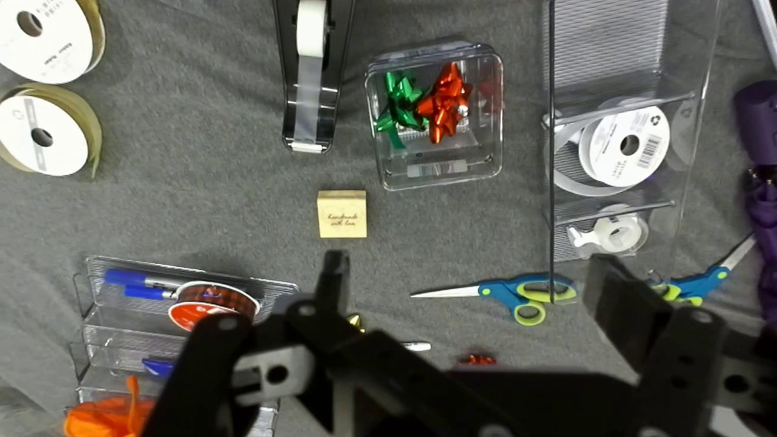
measured distance the white spool at pixel x=613, y=151 to the tape roll at pixel x=606, y=228 (centimetres) = 11
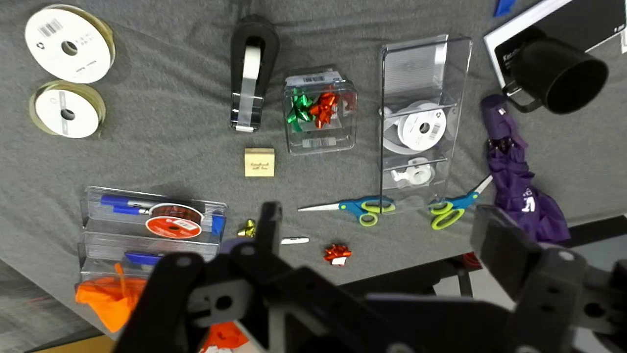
measured distance the white ribbon spool at pixel x=423, y=127 to the wooden block at pixel x=259, y=162 (centimetres) = 30
